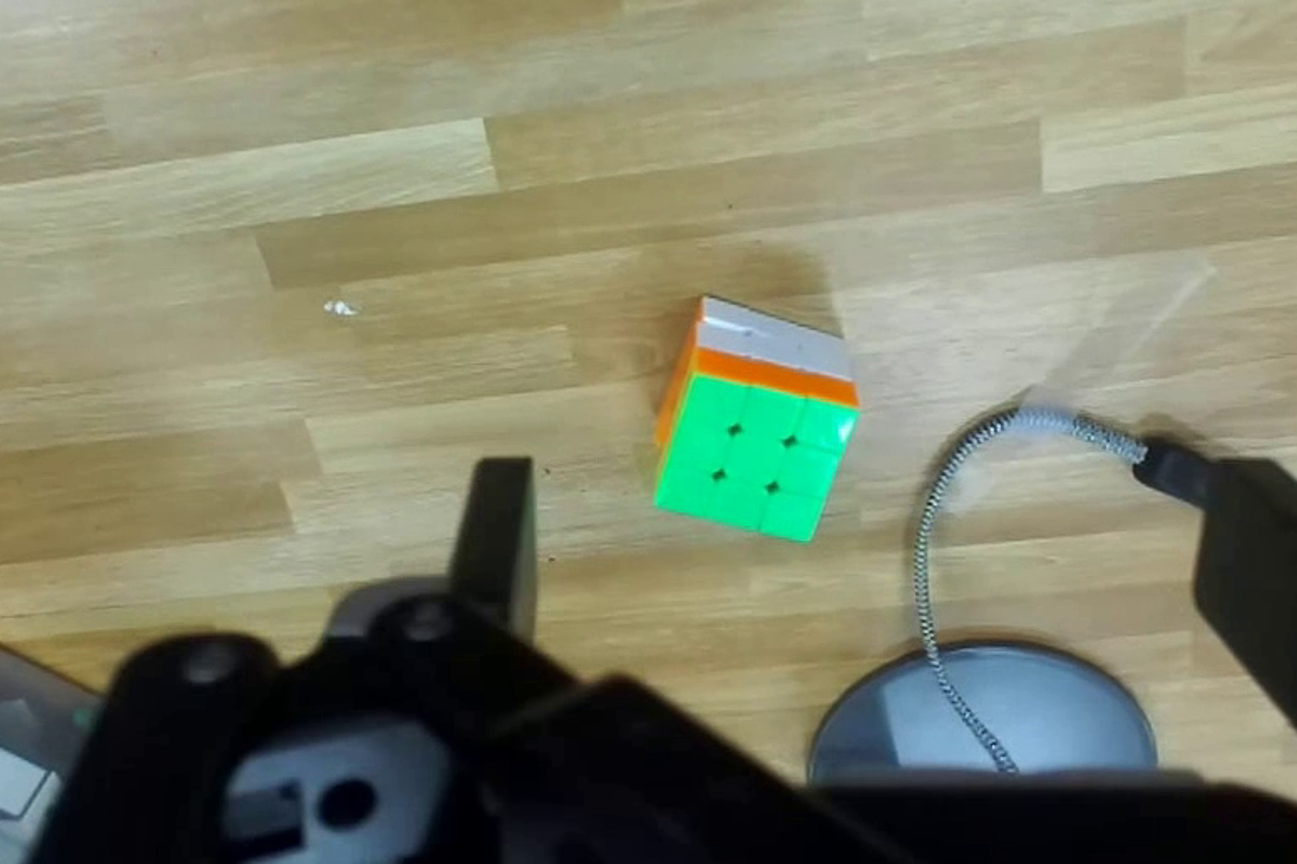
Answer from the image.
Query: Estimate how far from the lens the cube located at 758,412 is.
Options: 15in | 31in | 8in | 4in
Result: 15in
